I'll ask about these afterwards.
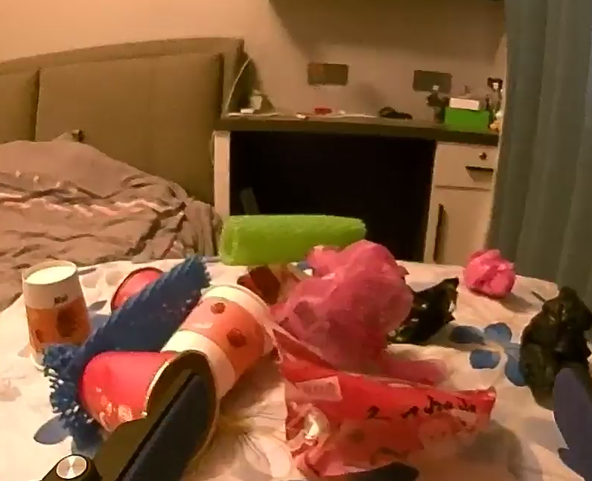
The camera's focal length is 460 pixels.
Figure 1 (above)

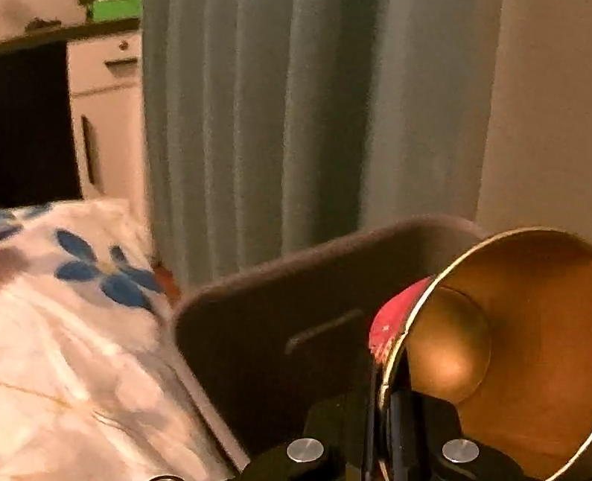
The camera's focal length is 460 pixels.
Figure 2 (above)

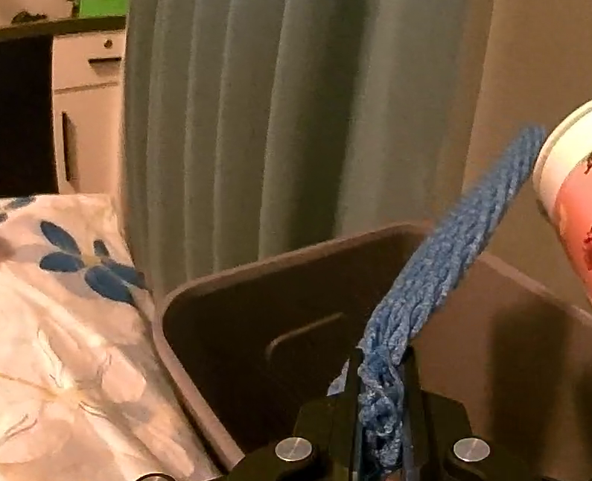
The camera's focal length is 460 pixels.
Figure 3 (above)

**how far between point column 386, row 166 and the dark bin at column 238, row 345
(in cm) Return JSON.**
{"answer_cm": 31}

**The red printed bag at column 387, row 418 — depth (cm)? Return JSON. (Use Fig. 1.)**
{"answer_cm": 20}

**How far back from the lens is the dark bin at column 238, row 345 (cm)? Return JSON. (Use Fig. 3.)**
{"answer_cm": 27}

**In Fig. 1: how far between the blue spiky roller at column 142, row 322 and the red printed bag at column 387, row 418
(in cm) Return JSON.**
{"answer_cm": 19}

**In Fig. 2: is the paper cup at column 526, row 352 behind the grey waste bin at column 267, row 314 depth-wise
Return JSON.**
{"answer": false}

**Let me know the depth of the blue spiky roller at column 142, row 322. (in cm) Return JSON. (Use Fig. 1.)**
{"answer_cm": 31}

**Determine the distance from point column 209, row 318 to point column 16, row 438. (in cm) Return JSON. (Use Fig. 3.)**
{"answer_cm": 13}

